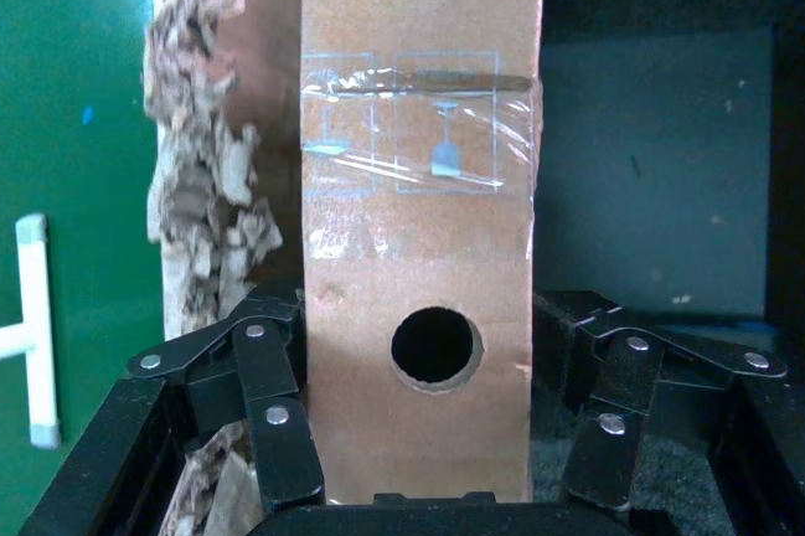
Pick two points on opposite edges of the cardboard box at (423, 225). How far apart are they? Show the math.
True size ~ 5.5 cm
Opposite edges: (303, 225), (531, 225)
Apparent size = 531 - 303 = 228 px
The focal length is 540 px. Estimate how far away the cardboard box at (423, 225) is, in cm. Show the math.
Distance = focal length * true size / apparent size = 540 * 5.5 / 228 = 13.0 cm
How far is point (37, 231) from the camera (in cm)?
40.4
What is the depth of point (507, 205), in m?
0.128
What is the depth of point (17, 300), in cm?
42.7
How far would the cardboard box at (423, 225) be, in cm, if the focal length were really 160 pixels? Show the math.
Distance = focal length * true size / apparent size = 160 * 5.5 / 228 = 3.9 cm
